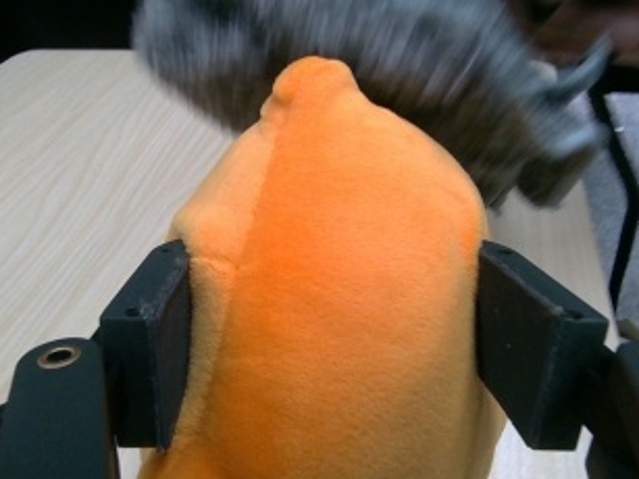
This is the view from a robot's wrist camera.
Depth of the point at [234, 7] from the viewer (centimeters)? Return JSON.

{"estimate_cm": 11.7}

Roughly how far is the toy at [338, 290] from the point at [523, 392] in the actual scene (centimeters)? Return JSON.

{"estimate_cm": 3.2}

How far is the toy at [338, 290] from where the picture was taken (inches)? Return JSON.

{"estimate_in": 3.0}

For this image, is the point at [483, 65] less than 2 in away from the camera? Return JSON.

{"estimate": false}

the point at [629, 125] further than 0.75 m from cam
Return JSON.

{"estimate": true}

